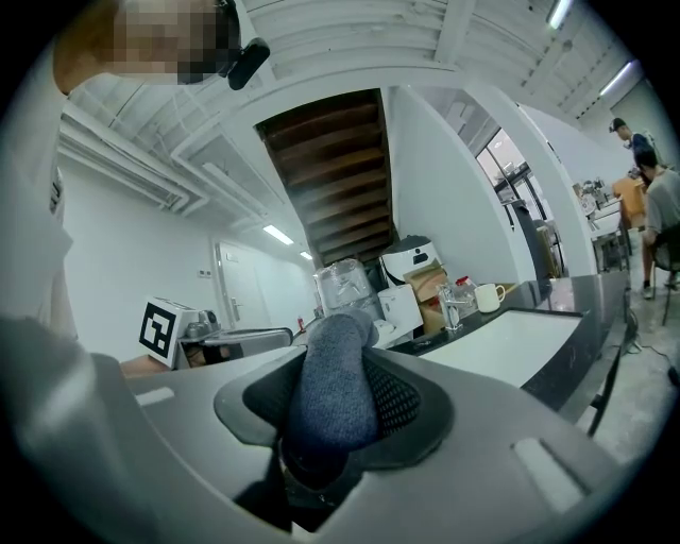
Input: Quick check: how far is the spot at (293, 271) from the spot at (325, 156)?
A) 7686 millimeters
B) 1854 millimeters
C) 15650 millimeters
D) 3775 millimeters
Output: D) 3775 millimeters
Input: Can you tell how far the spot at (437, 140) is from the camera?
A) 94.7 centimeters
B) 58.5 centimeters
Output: A) 94.7 centimeters
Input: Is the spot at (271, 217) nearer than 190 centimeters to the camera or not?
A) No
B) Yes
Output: A) No
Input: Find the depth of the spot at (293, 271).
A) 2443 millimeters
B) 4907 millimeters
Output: B) 4907 millimeters
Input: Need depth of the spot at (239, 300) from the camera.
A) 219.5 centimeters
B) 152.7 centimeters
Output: A) 219.5 centimeters
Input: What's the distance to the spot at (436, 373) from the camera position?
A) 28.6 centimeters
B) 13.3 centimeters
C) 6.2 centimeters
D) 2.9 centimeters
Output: C) 6.2 centimeters
